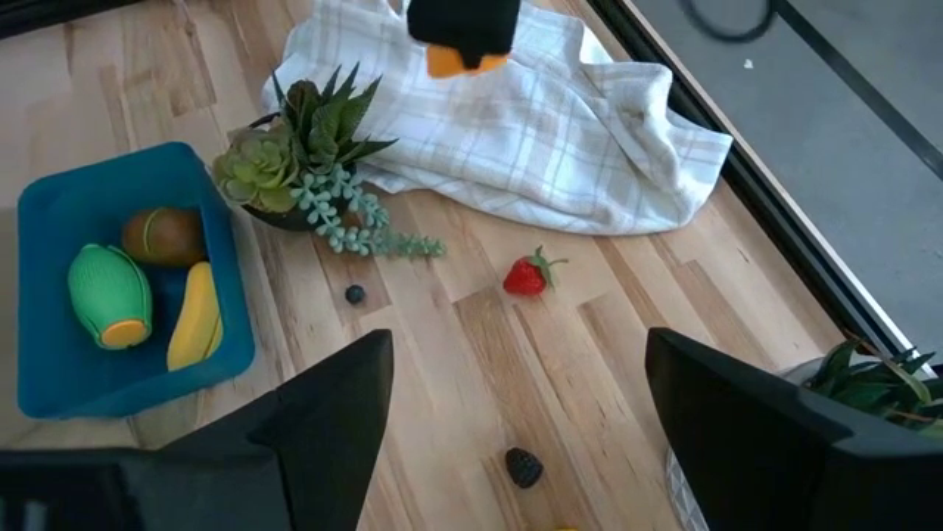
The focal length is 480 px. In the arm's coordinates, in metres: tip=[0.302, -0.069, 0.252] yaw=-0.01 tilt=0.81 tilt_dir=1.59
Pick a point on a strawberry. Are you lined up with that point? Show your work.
Strawberry: pixel (528, 275)
Where the gripper would land if lowered vertically: (504, 450)
Offset right in the picture ≈ 0.020 m
Offset up in the picture ≈ 0.127 m
Picture right, in the arm's axes = (cos(yaw), sin(yaw)) = (cos(-0.01), sin(-0.01)) = (1.000, -0.010)
Picture up, in the arm's axes = (-sin(yaw), cos(yaw)) = (0.010, 1.000)
Move = offset right · picture right + offset up · picture up = 0.020 · (1.000, -0.010) + 0.127 · (0.010, 1.000) = (0.021, 0.127) m
Target = tip + move = (0.302, -0.069) + (0.021, 0.127) = (0.323, 0.058) m
Length of the move = √(0.021² + 0.127²) = 0.129 m
Lined up (within 0.02 m)? 0.129 ≥ 0.02, so no
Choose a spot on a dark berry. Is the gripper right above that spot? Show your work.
Dark berry: pixel (522, 469)
Where the gripper would land if lowered vertically: (504, 450)
Offset right in the picture ≈ 0.012 m
Offset up in the picture ≈ -0.014 m
Picture right, in the arm's axes = (cos(yaw), sin(yaw)) = (cos(-0.01), sin(-0.01)) = (1.000, -0.010)
Picture up, in the arm's axes = (-sin(yaw), cos(yaw)) = (0.010, 1.000)
Move = offset right · picture right + offset up · picture up = 0.012 · (1.000, -0.010) + (-0.014) · (0.010, 1.000) = (0.012, -0.014) m
Target = tip + move = (0.302, -0.069) + (0.012, -0.014) = (0.314, -0.083) m
Length of the move = √(0.012² + (-0.014)²) = 0.018 m
Lined up (within 0.02 m)? 0.018 < 0.02, so yes
